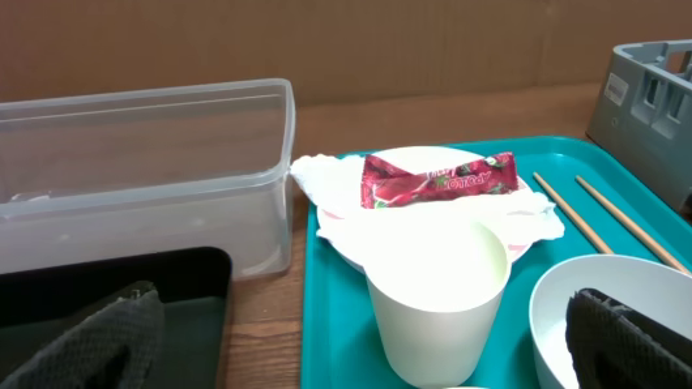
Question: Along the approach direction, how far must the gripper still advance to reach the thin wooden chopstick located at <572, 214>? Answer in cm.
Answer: Something like 23.3 centimeters.

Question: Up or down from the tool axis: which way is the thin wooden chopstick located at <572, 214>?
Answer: It's down.

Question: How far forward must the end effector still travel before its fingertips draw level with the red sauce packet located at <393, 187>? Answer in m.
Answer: Close to 0.250 meters.

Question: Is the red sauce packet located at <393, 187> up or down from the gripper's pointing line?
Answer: Move the gripper down.

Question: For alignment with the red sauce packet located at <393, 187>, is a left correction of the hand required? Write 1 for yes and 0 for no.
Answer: 0

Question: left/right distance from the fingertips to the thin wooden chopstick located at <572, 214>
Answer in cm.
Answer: Close to 17.7 centimeters to the right.

